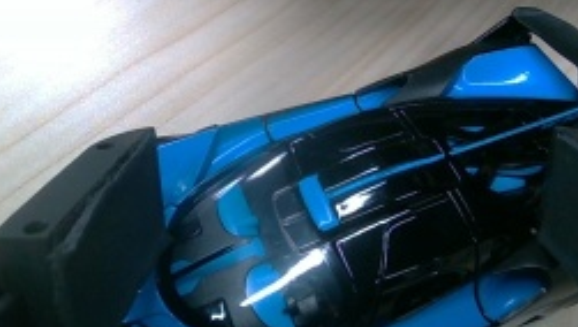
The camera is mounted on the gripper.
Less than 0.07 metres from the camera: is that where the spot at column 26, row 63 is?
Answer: no
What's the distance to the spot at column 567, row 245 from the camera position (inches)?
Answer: Around 3.3 inches.
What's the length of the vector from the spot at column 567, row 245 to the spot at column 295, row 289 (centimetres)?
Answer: 4.8 centimetres or so.
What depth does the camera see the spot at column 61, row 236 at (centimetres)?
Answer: That's 6.4 centimetres.
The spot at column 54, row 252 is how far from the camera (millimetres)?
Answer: Looks like 62 millimetres.
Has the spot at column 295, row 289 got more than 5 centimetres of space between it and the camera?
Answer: yes
